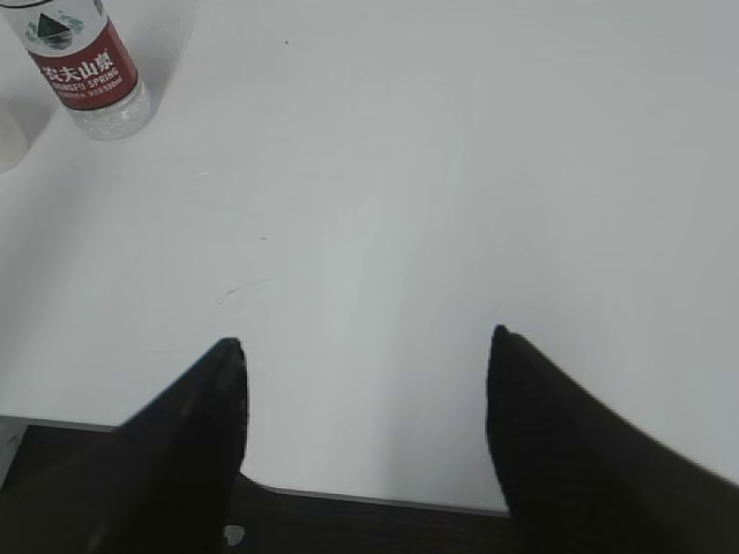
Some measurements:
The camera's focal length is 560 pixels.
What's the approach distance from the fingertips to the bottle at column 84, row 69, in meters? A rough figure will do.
roughly 0.33 meters

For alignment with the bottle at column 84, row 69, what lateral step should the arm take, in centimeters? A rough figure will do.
19 centimeters left

